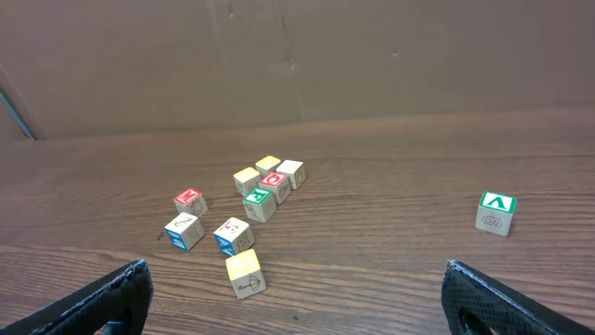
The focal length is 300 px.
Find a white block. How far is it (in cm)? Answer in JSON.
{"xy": [290, 167], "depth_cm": 43.2}
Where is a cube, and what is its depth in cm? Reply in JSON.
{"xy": [496, 203], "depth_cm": 30.3}
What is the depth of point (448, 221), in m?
0.333
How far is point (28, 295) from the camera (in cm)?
34.6
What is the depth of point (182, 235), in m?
0.351
